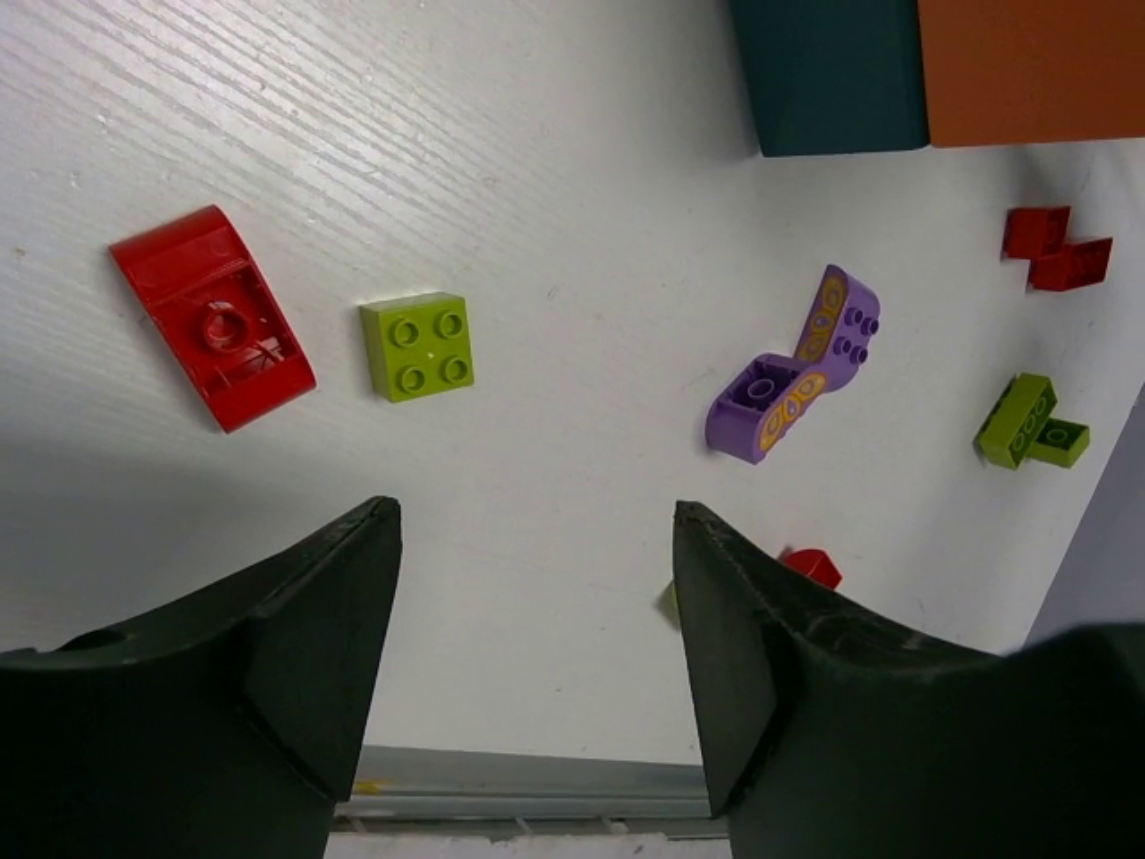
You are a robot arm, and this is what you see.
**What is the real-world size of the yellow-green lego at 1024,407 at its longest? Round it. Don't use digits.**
three inches

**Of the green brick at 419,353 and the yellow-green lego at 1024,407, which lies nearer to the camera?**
the green brick

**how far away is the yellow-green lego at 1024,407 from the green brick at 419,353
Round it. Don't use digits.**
eighteen inches

